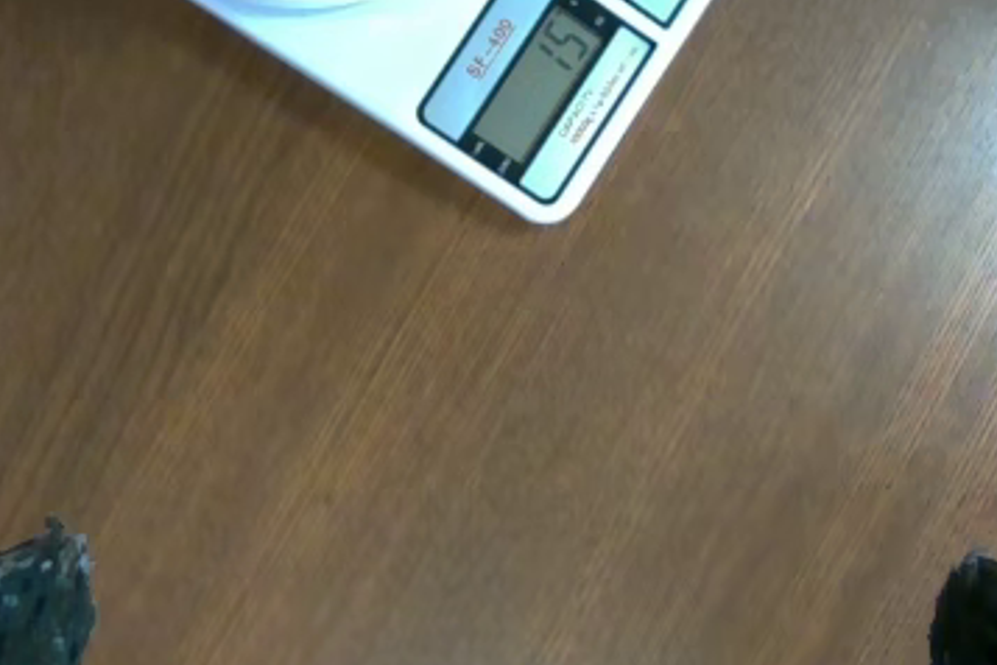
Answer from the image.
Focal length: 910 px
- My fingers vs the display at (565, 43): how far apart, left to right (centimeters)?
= 1.3 to the right
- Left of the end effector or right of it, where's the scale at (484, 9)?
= left
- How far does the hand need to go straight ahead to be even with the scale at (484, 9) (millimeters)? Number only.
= 242
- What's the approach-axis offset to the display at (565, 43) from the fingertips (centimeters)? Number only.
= 24.1
